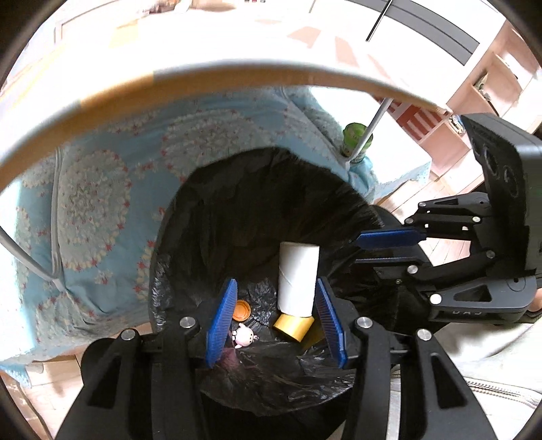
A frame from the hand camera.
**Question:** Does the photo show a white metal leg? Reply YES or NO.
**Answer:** YES

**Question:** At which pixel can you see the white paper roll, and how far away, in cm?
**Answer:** (297, 283), 27.5 cm

